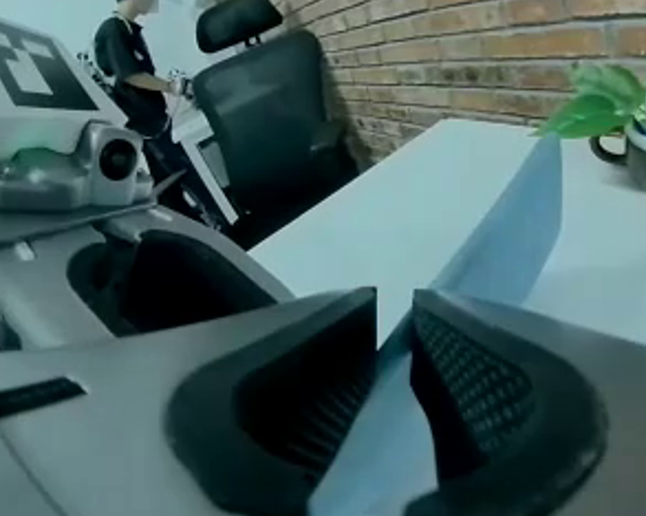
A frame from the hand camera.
(1) Which of these is closer to the viewer: the surface at (x=417, y=27) or the surface at (x=400, y=261)? Reply in plain English.
Solution: In the comparison between the surface at (x=417, y=27) and the surface at (x=400, y=261), the closer to the camera is the surface at (x=400, y=261).
(2) Which of these is closer to the viewer: the surface at (x=106, y=164) or the surface at (x=276, y=142)? Reply in plain English.
Solution: In the comparison between the surface at (x=106, y=164) and the surface at (x=276, y=142), the closer to the camera is the surface at (x=106, y=164).
(3) Which of these is closer to the viewer: the surface at (x=104, y=206) or the surface at (x=642, y=186)? Reply in plain English.
Solution: In the comparison between the surface at (x=104, y=206) and the surface at (x=642, y=186), the closer to the camera is the surface at (x=104, y=206).
